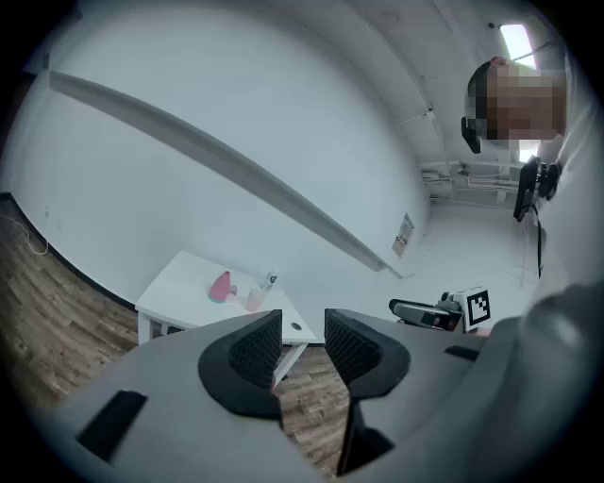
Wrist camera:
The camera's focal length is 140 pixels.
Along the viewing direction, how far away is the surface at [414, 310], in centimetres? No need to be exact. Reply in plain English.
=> Relative to the camera, the surface at [414, 310] sits at a depth of 20 centimetres.
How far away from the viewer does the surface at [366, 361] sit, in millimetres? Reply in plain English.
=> Looking through the camera, the surface at [366, 361] is about 61 millimetres away.
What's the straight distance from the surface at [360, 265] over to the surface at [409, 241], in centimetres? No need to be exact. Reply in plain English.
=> The distance separating the surface at [360, 265] and the surface at [409, 241] is roughly 102 centimetres.
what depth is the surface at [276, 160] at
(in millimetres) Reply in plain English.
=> The distance between the lens and the surface at [276, 160] is 856 millimetres.
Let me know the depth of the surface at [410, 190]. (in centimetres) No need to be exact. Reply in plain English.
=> From the viewpoint of this photo, the surface at [410, 190] is 165 centimetres away.
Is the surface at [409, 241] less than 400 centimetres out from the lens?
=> yep
